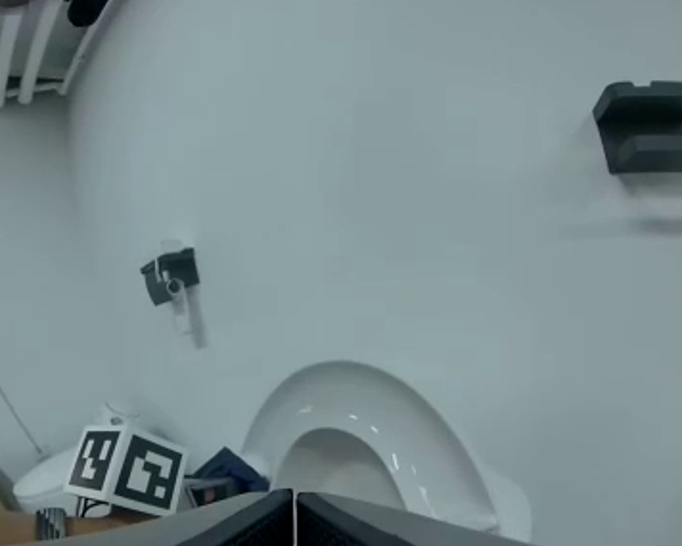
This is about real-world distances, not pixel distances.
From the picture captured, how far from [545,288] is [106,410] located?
140.8cm

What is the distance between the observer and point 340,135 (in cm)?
56.3

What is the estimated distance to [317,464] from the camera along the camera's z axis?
27.6 cm

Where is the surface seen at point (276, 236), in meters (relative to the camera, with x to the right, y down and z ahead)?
(-0.142, -0.085, 0.652)

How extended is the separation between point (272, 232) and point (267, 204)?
0.068m

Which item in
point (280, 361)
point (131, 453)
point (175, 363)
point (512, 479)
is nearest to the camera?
point (131, 453)

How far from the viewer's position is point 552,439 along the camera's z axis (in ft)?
1.296

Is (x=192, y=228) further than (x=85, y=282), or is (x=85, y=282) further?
(x=85, y=282)

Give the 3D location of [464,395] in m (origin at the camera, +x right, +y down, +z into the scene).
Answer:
(0.227, 0.207, 0.473)

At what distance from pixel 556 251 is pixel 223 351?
0.813 meters

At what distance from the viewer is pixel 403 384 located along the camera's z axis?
9.21 inches

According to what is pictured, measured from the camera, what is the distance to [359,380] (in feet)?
0.869

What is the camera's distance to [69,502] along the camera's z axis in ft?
1.764

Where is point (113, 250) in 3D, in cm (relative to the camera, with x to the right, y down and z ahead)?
(-100.7, -15.7, 109.7)

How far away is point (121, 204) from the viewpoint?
1021 mm

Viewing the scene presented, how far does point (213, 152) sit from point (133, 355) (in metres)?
1.019

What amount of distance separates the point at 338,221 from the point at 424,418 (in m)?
0.424

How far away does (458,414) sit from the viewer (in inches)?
18.79

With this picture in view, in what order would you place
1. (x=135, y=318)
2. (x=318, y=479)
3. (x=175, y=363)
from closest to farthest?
(x=318, y=479), (x=175, y=363), (x=135, y=318)

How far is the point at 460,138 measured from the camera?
18.25 inches

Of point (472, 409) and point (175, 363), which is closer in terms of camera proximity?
point (472, 409)

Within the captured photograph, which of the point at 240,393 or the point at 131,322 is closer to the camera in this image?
the point at 240,393

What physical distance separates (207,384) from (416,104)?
3.064 ft
